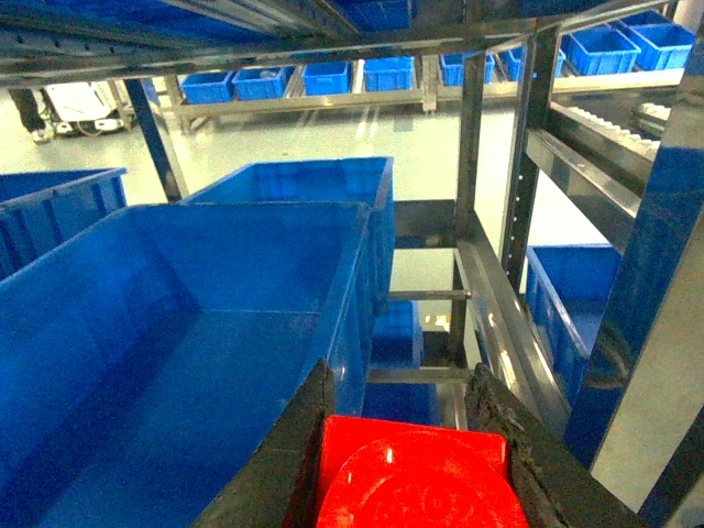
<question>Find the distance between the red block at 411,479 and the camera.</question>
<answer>approximately 6.5 centimeters</answer>
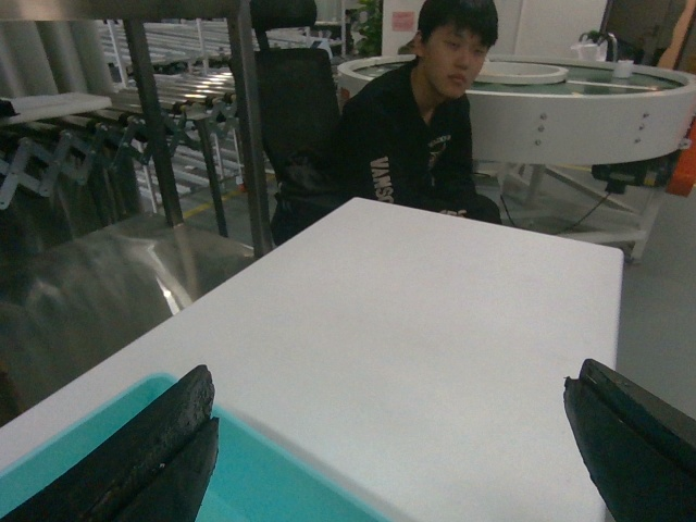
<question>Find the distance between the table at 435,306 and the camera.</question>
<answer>approximately 56.2 centimeters</answer>
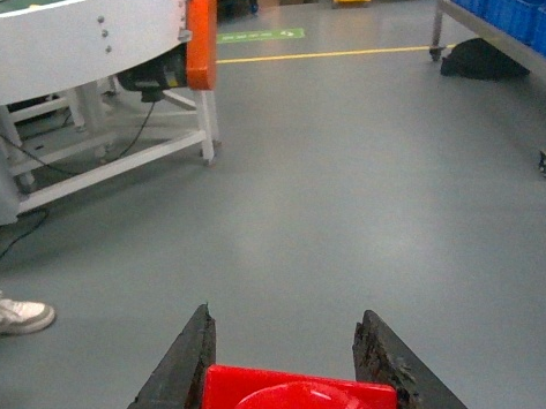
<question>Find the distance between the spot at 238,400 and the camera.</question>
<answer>approximately 7.7 centimeters</answer>
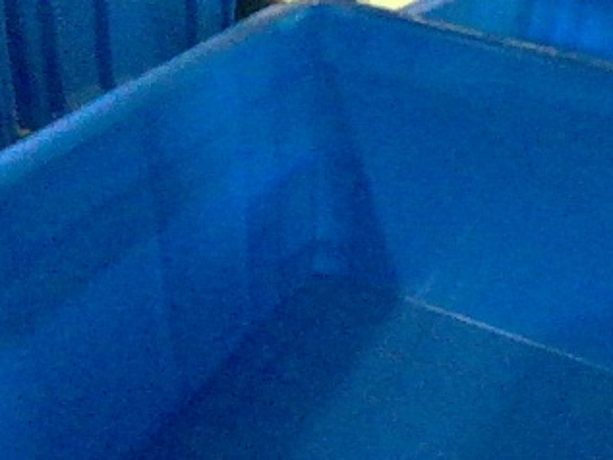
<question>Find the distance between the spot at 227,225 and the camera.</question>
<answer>approximately 37.2 centimeters</answer>
